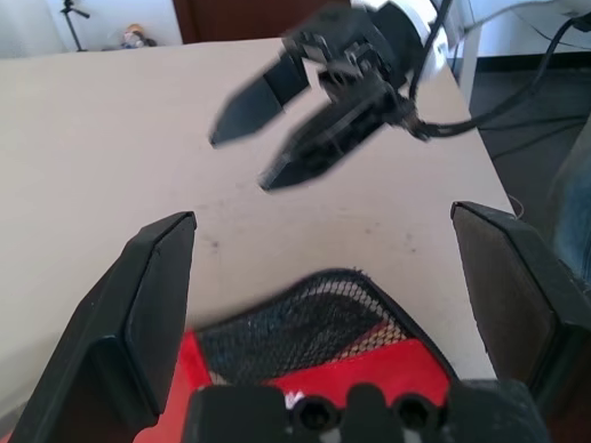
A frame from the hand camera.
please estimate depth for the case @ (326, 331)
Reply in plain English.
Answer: Looks like 26.8 cm.
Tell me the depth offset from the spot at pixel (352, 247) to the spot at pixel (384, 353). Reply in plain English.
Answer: My estimate is -8.7 cm.
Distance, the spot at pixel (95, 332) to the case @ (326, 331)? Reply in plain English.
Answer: That's roughly 20.2 cm.
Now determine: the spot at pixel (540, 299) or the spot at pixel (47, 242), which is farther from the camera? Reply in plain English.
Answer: The spot at pixel (47, 242) sits farther back.
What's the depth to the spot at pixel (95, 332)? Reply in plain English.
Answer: Close to 7.9 cm.
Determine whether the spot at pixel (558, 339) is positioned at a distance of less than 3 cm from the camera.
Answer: No.
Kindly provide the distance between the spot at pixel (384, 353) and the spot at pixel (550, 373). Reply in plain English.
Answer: Roughly 17.8 cm.
